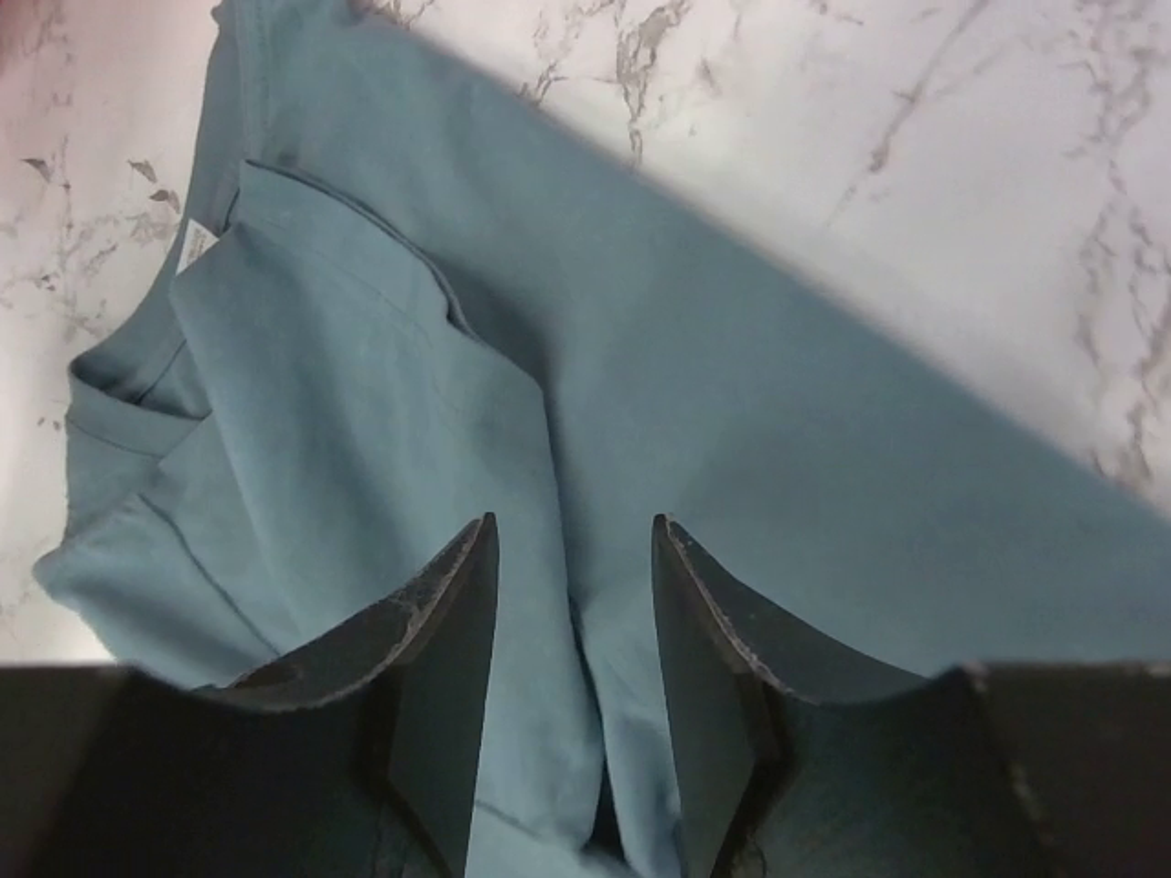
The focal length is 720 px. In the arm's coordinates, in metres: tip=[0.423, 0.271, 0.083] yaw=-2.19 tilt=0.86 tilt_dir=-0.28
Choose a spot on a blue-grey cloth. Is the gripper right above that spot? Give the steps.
Blue-grey cloth: pixel (445, 319)
Spot straight below the gripper: (658, 495)
Offset right in the picture ≈ -0.066 m
Offset up in the picture ≈ 0.054 m
Picture right, in the arm's axes = (cos(yaw), sin(yaw)) = (cos(-2.19), sin(-2.19)) = (-0.580, -0.814)
Picture up, in the arm's axes = (-sin(yaw), cos(yaw)) = (0.814, -0.580)
Move = offset right × picture right + offset up × picture up = -0.066 × (-0.580, -0.814) + 0.054 × (0.814, -0.580) = (0.082, 0.022) m
Target = tip + move = (0.423, 0.271) + (0.082, 0.022) = (0.505, 0.293) m
Length of the move = √(0.082² + 0.022²) = 0.085 m
Lined up (within 0.02 m)? 0.085 ≥ 0.02, so no
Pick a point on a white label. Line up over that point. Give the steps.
White label: pixel (202, 233)
Spot straight below the gripper: (658, 495)
Offset right in the picture ≈ -0.177 m
Offset up in the picture ≈ 0.092 m
Picture right, in the arm's axes = (cos(yaw), sin(yaw)) = (cos(-2.19), sin(-2.19)) = (-0.580, -0.814)
Picture up, in the arm's axes = (-sin(yaw), cos(yaw)) = (0.814, -0.580)
Move = offset right × picture right + offset up × picture up = -0.177 × (-0.580, -0.814) + 0.092 × (0.814, -0.580) = (0.178, 0.091) m
Target = tip + move = (0.423, 0.271) + (0.178, 0.091) = (0.601, 0.362) m
Length of the move = √(0.178² + 0.091²) = 0.200 m
Already lined up (within 0.02 m)? 0.200 ≥ 0.02, so no
